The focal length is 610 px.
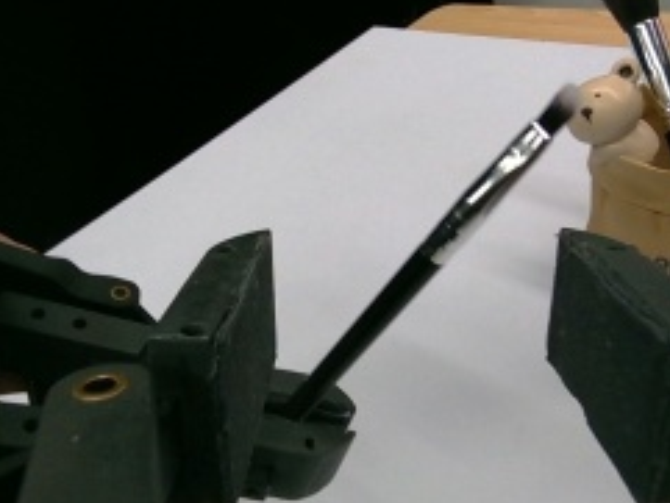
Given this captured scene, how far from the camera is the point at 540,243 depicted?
1.015 feet

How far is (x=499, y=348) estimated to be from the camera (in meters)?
0.270

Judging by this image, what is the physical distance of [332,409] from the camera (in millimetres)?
149

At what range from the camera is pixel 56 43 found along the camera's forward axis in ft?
3.216

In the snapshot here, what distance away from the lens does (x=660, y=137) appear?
24.4 centimetres

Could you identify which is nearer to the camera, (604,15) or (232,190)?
(232,190)

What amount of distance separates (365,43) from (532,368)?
429 mm

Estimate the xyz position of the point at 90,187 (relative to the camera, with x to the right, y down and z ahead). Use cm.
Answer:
(-43.2, -11.4, 108.7)

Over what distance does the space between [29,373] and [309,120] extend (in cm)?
38.4

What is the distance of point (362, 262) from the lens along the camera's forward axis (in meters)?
0.347

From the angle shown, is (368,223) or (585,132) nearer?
(585,132)

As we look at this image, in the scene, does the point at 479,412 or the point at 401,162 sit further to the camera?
the point at 401,162

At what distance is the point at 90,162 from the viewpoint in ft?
3.520

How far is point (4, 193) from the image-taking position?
1.005 meters

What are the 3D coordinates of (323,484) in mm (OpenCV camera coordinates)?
(-2, 57, 148)

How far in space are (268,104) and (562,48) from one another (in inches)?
10.34

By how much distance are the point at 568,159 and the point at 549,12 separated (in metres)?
0.269

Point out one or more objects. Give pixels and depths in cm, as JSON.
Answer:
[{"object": "thin black brush", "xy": [429, 257], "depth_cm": 10.3}]
